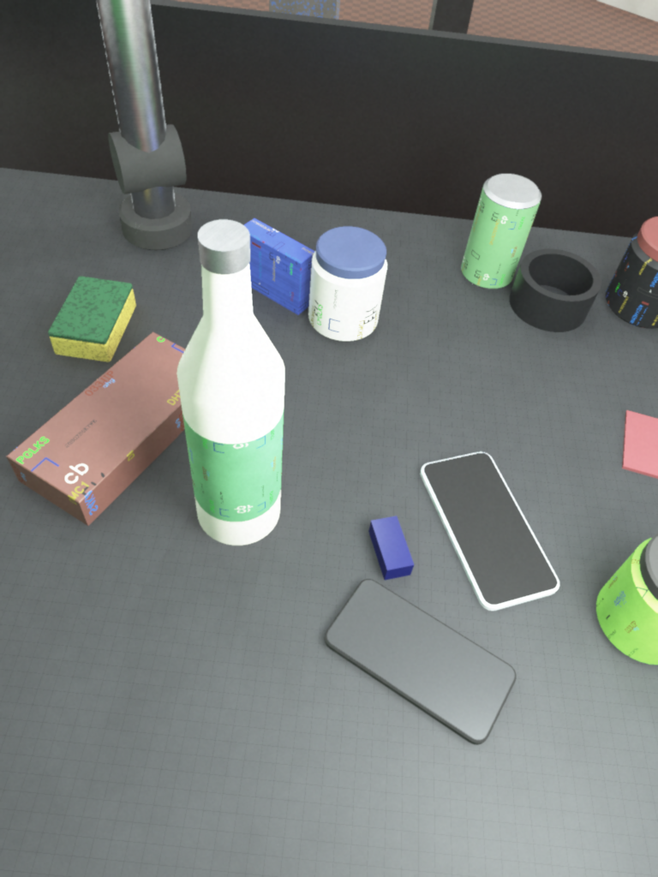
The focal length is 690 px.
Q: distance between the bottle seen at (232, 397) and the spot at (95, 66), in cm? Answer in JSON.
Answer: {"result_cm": 83.6}
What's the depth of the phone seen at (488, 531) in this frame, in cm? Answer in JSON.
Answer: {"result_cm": 63.7}
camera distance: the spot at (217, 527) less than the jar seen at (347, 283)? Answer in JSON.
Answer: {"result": true}
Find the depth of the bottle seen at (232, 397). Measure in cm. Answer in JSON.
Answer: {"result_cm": 46.7}
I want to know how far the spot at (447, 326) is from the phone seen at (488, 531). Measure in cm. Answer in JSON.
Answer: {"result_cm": 28.0}
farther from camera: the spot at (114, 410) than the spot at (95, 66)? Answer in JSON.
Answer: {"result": false}
